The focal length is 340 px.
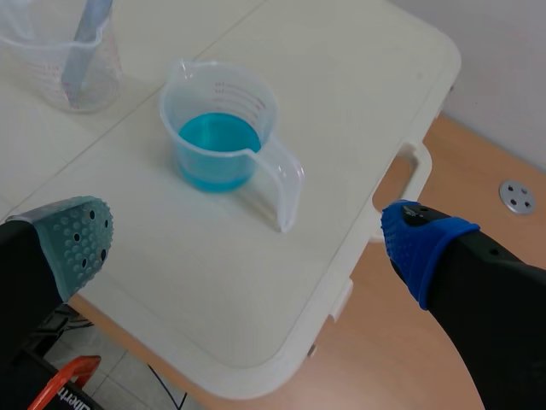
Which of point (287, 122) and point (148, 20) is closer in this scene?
point (287, 122)

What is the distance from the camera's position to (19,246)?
7.6 cm

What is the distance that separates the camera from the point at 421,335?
0.540 meters

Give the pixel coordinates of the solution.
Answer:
(219, 146)

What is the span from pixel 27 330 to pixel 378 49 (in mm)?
486

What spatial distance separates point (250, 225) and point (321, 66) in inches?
9.27

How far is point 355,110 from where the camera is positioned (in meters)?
0.400

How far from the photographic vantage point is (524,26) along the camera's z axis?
544 millimetres

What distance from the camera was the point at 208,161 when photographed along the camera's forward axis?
259 millimetres

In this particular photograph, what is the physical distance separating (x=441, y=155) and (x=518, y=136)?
165 millimetres

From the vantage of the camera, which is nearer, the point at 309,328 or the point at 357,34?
the point at 309,328

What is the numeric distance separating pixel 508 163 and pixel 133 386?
108.0cm

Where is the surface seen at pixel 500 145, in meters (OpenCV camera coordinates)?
(0.496, -0.128, 0.736)

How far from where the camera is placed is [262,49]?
16.34 inches

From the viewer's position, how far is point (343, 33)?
0.454 meters

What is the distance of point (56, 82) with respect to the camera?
28.2cm

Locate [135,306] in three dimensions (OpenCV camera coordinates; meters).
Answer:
(-0.116, 0.084, 0.270)

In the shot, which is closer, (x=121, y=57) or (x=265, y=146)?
(x=265, y=146)
